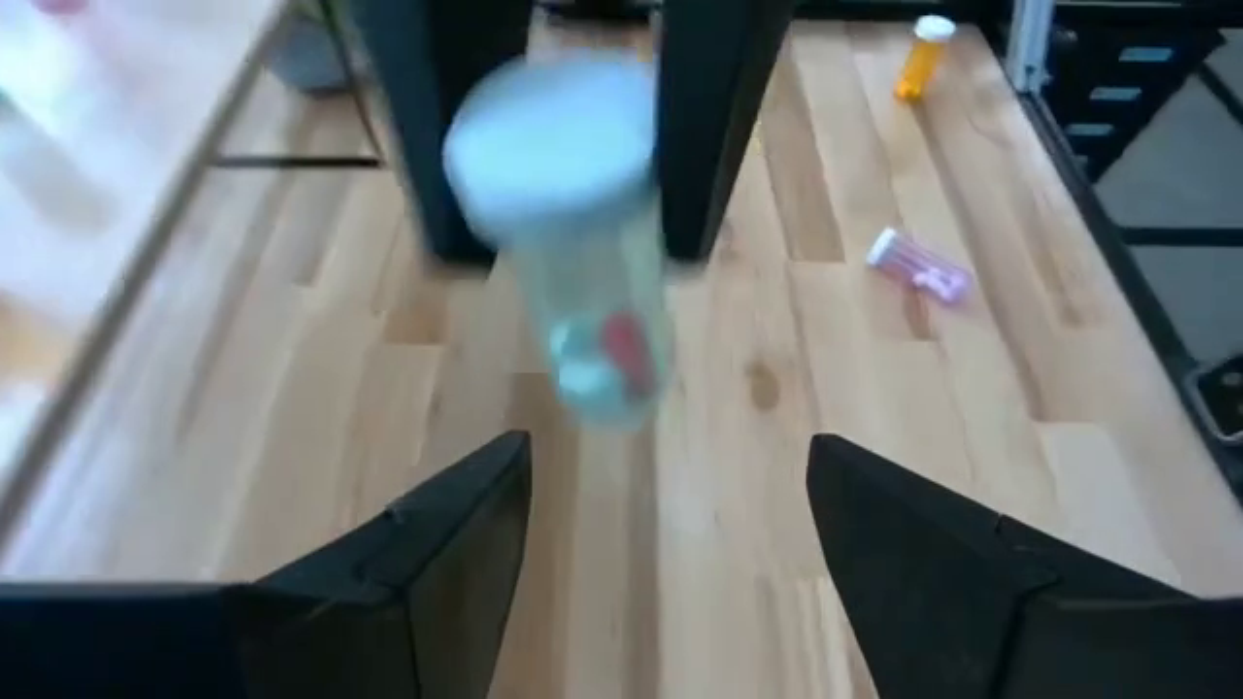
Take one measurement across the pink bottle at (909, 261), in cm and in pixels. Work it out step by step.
Actual size ≈ 6.8 cm
Edges: (873, 243), (967, 290)
Size in the image = √((967 − 873)² + (290 − 243)²) = 105 px
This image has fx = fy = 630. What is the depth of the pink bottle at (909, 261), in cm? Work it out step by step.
Depth = focal length × actual size / size in the image = 630 × 6.8 / 105 = 40.8 cm
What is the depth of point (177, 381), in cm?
36.7
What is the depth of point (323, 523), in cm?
32.5
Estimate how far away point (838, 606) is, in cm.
31.1
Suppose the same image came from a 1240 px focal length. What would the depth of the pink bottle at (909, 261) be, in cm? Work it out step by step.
Depth = focal length × actual size / size in the image = 1240 × 6.8 / 105 = 80.3 cm
